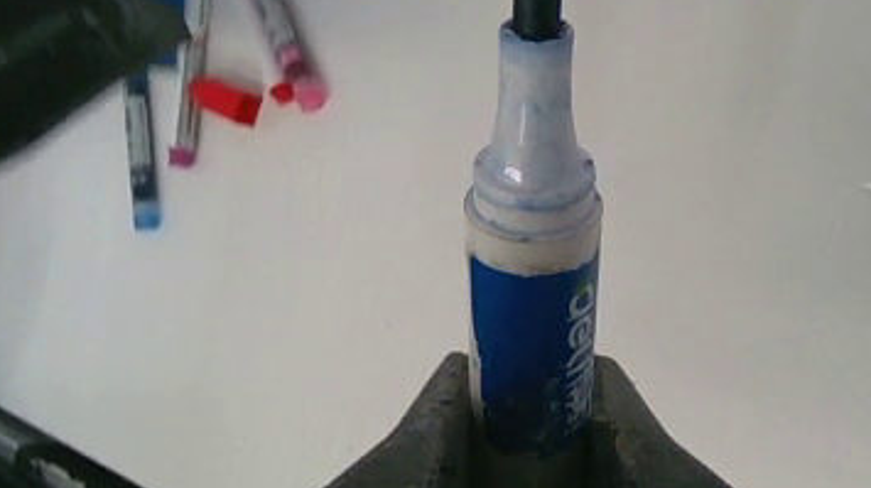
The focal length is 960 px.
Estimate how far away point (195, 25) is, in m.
0.399
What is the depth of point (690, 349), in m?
0.281
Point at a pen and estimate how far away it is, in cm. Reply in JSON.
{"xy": [533, 209], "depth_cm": 9.8}
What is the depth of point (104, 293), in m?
0.423
